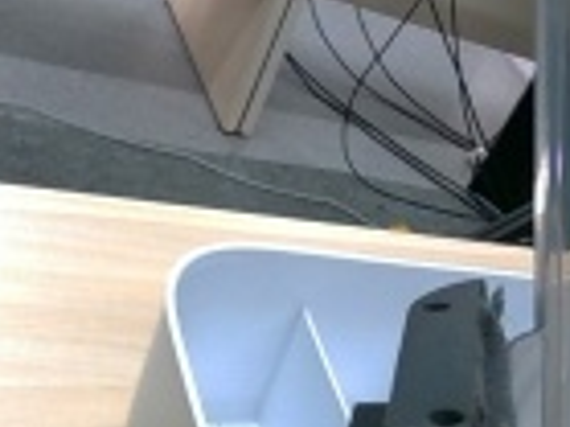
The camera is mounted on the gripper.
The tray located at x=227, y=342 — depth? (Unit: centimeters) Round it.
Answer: Along the camera's viewing axis, the tray located at x=227, y=342 is 33 cm out.
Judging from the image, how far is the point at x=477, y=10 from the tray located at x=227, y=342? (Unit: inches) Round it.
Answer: The straight-line distance between the point at x=477, y=10 and the tray located at x=227, y=342 is 60 in.
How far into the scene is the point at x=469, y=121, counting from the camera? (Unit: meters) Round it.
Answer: The point at x=469, y=121 sits 2.11 m from the camera.
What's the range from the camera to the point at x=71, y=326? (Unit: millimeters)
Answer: The z-distance from the camera to the point at x=71, y=326 is 371 mm.
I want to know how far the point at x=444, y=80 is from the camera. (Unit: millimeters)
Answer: The depth of the point at x=444, y=80 is 2126 mm.
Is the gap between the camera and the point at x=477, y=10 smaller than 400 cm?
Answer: Yes.
